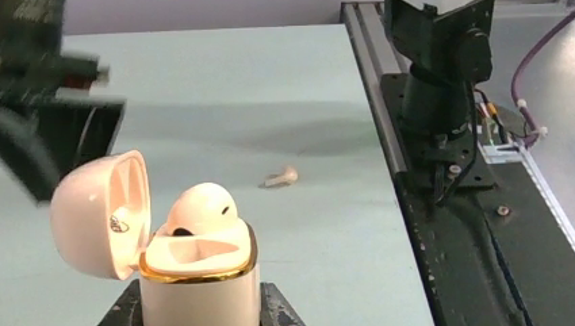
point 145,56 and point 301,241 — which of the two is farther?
point 145,56

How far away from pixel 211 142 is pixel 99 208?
50.3 centimetres

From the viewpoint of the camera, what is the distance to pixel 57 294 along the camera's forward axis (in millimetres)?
435

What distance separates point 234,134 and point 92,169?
50.4 cm

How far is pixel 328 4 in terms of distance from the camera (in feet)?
2.823

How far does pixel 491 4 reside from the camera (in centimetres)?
50.3

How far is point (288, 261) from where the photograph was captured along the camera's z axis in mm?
473

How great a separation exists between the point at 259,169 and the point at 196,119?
4.33 inches

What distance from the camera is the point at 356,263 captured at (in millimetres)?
474

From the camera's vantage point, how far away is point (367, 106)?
0.657 metres

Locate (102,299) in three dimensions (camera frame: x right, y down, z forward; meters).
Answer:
(-0.145, 0.106, 0.433)

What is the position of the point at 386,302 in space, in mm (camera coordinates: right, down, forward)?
(73, 105, 443)

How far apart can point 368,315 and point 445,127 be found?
0.725ft

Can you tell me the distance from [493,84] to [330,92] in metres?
0.179

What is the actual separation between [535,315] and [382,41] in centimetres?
43.6

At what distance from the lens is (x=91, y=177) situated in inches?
4.15

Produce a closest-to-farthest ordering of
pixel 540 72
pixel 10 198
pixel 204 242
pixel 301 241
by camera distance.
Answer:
pixel 204 242, pixel 301 241, pixel 10 198, pixel 540 72

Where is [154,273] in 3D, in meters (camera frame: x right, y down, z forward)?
(-0.024, 0.020, 0.100)

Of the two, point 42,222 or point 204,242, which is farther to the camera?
point 42,222

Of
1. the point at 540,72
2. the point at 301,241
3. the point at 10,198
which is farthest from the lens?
the point at 540,72

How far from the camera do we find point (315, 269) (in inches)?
18.37

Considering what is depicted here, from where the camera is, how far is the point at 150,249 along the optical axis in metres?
0.106
